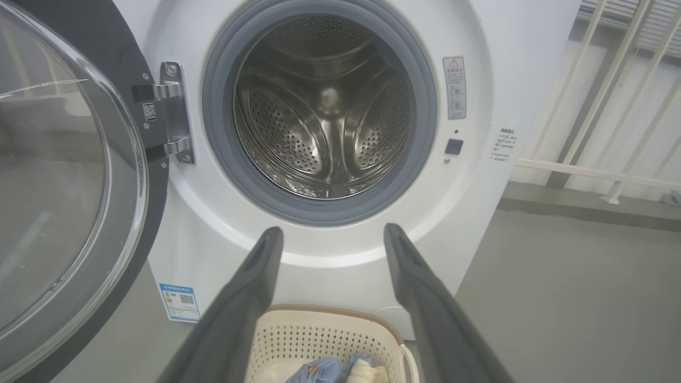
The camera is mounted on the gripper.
Question: quick q: the spot at column 456, row 238 under 30 centimeters from the cam?
Answer: No.

Question: what is the distance from camera to the spot at column 335, row 329 minus the distance to the spot at column 207, row 189
Round it.
Answer: Approximately 10 centimeters.

Question: Distance of the spot at column 515, row 131 from the lens? Round it.
Answer: Approximately 35 centimeters.

